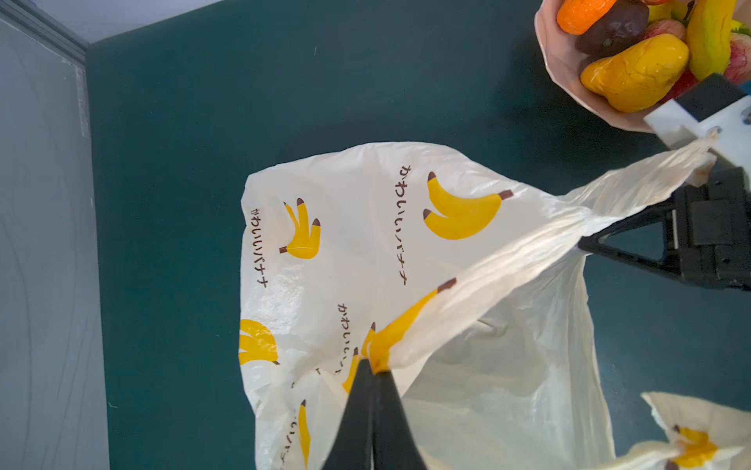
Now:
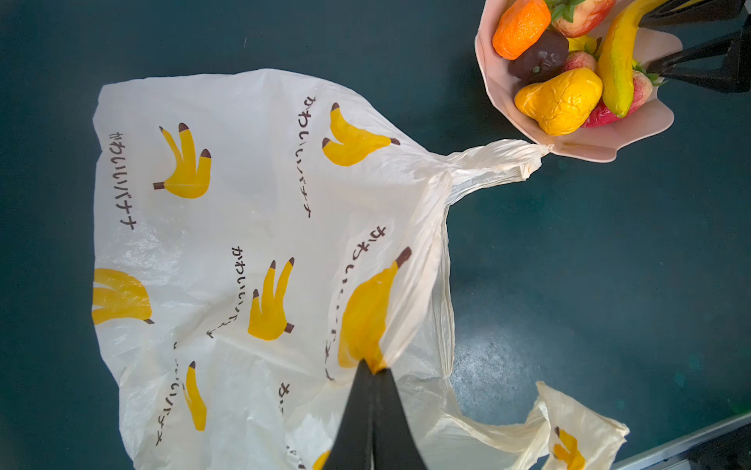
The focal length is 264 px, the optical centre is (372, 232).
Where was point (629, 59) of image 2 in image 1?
[726, 20]
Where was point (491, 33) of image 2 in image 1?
[555, 9]
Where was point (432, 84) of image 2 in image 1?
[489, 69]
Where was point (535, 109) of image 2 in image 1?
[603, 84]
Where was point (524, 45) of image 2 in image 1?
[593, 17]
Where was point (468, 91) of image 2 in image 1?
[528, 72]
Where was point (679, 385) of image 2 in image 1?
out of view
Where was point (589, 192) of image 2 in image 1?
hidden
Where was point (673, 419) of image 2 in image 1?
out of view
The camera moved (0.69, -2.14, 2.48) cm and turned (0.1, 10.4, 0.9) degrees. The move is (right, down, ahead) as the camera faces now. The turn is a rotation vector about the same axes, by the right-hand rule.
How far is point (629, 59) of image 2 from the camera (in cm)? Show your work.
Same point in image 1: (726, 20)
Lens distortion: small, but non-square pixels can throw off triangulation
Depth by eye ≈ 28.2 cm
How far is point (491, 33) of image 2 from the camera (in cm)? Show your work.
Same point in image 1: (555, 9)
Lens distortion: small, but non-square pixels can throw off triangulation
Depth by eye ≈ 32.6 cm
